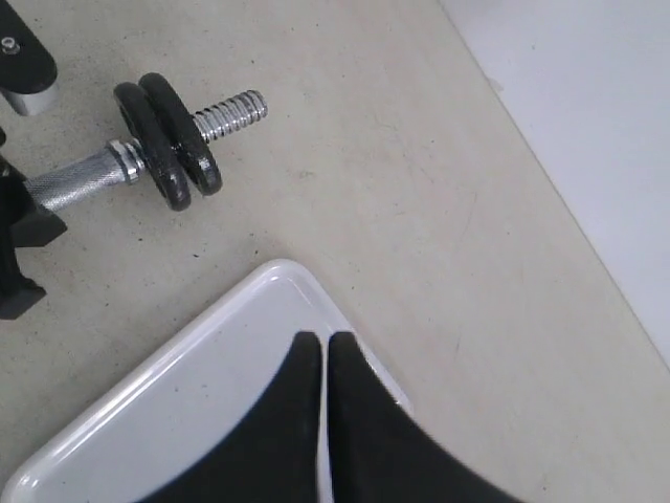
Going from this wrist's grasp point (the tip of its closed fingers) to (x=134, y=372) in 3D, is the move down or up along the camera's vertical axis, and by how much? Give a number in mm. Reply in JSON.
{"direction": "down", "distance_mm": 69}

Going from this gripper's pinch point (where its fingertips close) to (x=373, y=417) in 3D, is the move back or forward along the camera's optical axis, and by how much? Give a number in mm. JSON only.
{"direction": "back", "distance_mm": 40}

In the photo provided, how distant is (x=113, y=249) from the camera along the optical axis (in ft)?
1.25

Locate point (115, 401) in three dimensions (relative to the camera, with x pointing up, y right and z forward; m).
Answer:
(-0.118, -0.149, 0.358)

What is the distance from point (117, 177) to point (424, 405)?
31.9 cm

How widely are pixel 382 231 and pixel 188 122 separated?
222 millimetres

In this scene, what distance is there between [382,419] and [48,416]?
0.34 m

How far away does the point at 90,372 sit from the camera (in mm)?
359

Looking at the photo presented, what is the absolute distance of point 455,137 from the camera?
0.53 meters

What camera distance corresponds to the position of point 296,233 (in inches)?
17.34

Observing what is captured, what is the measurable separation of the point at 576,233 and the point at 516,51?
20.9 cm

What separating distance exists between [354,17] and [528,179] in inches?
9.86

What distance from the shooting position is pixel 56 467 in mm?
340

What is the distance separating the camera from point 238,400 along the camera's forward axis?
39.3cm

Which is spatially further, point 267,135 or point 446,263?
point 446,263

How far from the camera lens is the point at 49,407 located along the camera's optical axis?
0.35 m

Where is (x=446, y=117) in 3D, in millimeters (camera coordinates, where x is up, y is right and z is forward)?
(115, 116, 531)

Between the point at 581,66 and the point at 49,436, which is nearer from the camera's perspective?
the point at 49,436

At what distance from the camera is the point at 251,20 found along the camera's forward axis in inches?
18.10

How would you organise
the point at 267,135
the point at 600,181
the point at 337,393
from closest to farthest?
the point at 337,393
the point at 267,135
the point at 600,181

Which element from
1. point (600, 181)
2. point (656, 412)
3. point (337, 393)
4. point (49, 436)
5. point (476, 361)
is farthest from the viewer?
point (656, 412)

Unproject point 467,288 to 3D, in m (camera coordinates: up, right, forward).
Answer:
(-0.057, 0.130, 0.502)

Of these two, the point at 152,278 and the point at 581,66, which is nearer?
the point at 152,278

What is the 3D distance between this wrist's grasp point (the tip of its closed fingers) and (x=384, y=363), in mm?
345

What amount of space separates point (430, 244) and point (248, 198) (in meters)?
0.18

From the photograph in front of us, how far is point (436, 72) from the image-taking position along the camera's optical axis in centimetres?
53.6

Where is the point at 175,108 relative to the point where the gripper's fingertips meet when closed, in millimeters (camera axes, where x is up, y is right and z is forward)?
(104, -93, 188)
